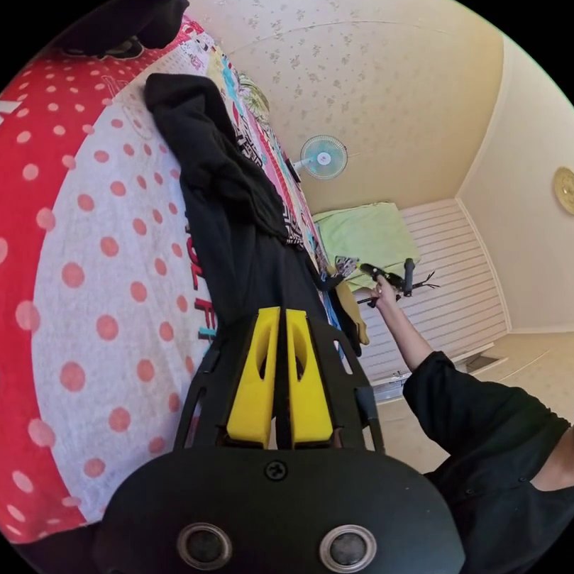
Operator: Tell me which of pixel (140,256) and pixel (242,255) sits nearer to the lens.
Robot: pixel (140,256)
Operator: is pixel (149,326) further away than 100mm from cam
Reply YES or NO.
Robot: NO
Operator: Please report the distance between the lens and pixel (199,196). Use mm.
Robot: 133mm
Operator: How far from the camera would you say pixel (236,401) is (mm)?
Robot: 65mm
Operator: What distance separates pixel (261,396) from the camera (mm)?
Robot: 68mm
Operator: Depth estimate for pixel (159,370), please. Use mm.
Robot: 74mm
